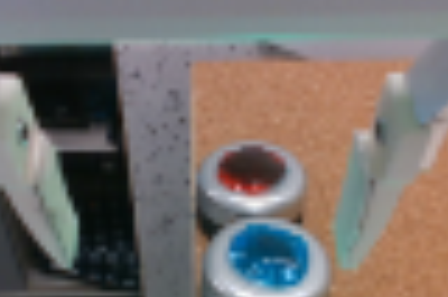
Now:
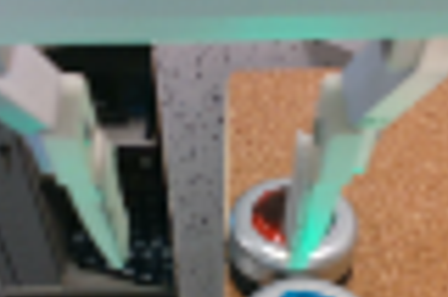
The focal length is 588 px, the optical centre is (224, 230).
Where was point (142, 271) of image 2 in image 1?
[107, 276]
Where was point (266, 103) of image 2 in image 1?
[225, 87]
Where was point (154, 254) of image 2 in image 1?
[118, 260]
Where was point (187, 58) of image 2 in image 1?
[148, 62]
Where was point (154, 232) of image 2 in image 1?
[117, 237]
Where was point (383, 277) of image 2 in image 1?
[329, 224]
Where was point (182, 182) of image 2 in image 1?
[145, 181]
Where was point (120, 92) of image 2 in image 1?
[80, 99]
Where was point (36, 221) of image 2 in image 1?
out of view
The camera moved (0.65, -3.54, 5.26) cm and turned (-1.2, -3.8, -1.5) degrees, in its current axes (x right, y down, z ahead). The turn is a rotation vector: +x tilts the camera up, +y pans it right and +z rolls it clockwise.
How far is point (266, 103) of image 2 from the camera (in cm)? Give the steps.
In image 1: (225, 87)
Lens distortion: small
Without the rotation = (225, 87) rotated by (1.2, 3.8, 1.5) degrees = (268, 74)
Shift in y = 74 - 103 = -29 px
Pixels from centre = 74 - 230 = -156 px
Depth = (focal length * move down - pixels from centre * move ahead) / shift = (588 * (-3.54) - (-156) * 5.26) / (-29) = (-2081.52 - (-820.56)) / (-29) = -1260.96 / (-29) = 43.5 cm
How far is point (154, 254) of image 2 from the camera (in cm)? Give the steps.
In image 1: (118, 260)
Lens distortion: small
Without the rotation = (118, 260) rotated by (1.2, 3.8, 1.5) degrees = (157, 245)
Shift in y = 245 - 254 = -9 px, too small to triangulate
Depth by eye ≈ 188.9 cm
